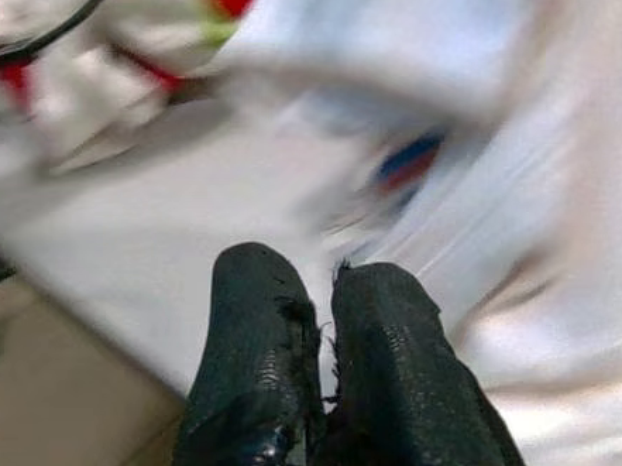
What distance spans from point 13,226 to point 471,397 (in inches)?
13.20

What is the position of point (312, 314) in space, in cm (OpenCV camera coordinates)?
(0.0, 1.1, 7.8)

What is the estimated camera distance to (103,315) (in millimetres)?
265

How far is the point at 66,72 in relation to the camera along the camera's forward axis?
0.40 metres

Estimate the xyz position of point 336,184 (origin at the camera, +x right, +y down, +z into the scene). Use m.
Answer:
(0.015, -0.029, 0.345)

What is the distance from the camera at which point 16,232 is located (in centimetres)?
32.7

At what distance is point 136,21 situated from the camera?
419mm

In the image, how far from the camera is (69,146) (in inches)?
15.34

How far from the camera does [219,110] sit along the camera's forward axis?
0.43m

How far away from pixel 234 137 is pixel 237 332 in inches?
13.55

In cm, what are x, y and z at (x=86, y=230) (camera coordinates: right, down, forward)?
(-13.2, -0.1, 32.3)

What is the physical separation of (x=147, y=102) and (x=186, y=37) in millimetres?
60

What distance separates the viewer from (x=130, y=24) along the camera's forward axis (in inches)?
16.52

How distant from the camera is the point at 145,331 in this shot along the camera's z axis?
25.5 centimetres

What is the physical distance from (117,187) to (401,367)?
0.33 meters

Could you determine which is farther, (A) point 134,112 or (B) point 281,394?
(A) point 134,112

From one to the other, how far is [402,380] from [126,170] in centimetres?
34.5

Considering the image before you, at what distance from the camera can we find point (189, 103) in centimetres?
44.7
